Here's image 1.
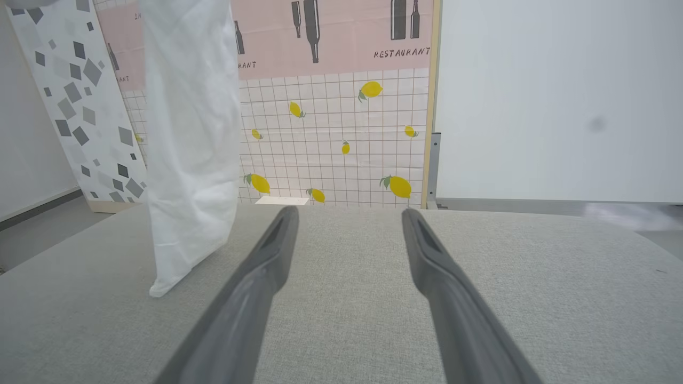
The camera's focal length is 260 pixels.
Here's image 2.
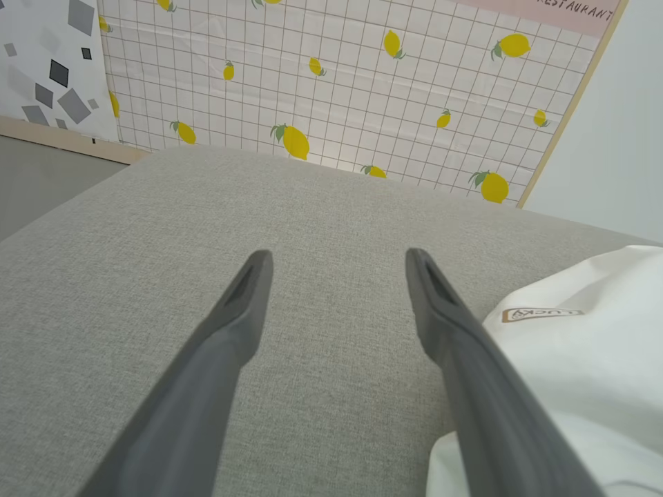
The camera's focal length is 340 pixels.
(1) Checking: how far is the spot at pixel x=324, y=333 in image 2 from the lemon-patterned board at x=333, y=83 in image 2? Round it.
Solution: The segment joining the spot at pixel x=324, y=333 in image 2 and the lemon-patterned board at x=333, y=83 in image 2 has a length of 0.80 metres.
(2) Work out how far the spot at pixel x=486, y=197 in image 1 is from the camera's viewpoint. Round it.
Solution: From the lens, the spot at pixel x=486, y=197 in image 1 is about 1.13 metres away.
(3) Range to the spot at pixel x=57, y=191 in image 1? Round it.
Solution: In camera coordinates, the spot at pixel x=57, y=191 in image 1 has a depth of 1.59 metres.
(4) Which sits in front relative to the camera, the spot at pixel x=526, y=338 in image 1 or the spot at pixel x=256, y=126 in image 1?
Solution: In the comparison between the spot at pixel x=526, y=338 in image 1 and the spot at pixel x=256, y=126 in image 1, the closer to the camera is the spot at pixel x=526, y=338 in image 1.
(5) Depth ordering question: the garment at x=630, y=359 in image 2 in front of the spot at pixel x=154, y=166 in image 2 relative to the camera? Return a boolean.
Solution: True
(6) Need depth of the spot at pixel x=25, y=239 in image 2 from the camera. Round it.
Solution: In camera coordinates, the spot at pixel x=25, y=239 in image 2 has a depth of 0.27 metres.
